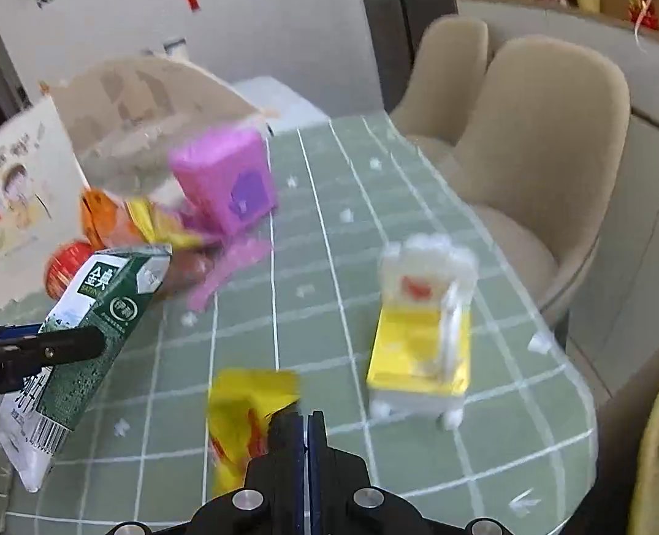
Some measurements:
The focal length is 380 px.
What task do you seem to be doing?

Picking up packets from a table.

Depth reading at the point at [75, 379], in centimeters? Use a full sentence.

The point at [75, 379] has a depth from the camera of 17.3 cm.

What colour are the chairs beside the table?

The chairs are beige.

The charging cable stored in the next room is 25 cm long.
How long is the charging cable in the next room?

25 cm.

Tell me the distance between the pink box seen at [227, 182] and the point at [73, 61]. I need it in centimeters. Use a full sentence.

A straight line from the pink box seen at [227, 182] to the point at [73, 61] would be 186.3 cm long.

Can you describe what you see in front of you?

I see a table covered with a green cloth that has a white grid pattern, with several packets and a small yellow and white object on it. Another gripper on the left is holding a green and white packet, and a pink container sits near some cardboard and a child's drawing. Two beige chairs stand beside the table on the right.

